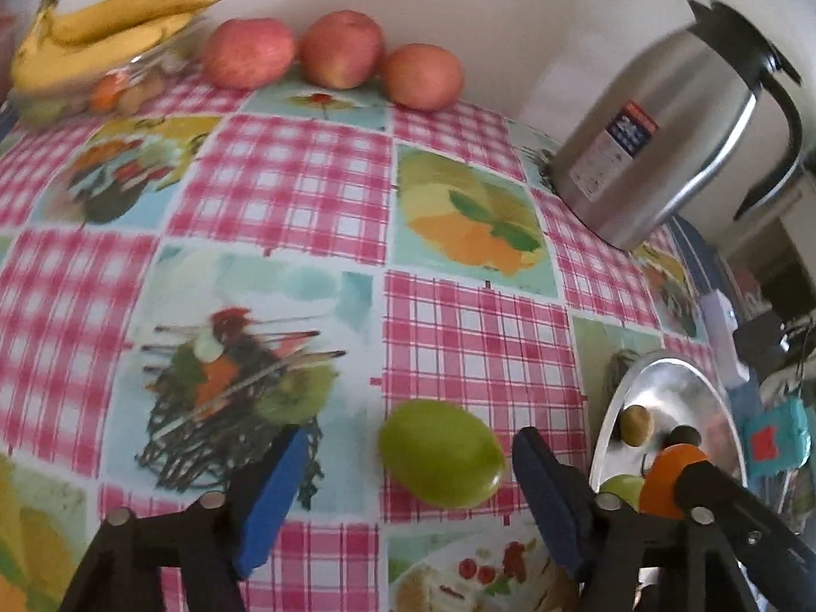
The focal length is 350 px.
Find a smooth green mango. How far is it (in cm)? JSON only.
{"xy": [439, 452], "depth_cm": 11.8}
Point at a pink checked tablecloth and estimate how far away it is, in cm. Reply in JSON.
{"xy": [286, 184], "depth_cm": 18.7}
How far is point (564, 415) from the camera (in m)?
0.18
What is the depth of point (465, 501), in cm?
11.8
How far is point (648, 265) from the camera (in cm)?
30.0
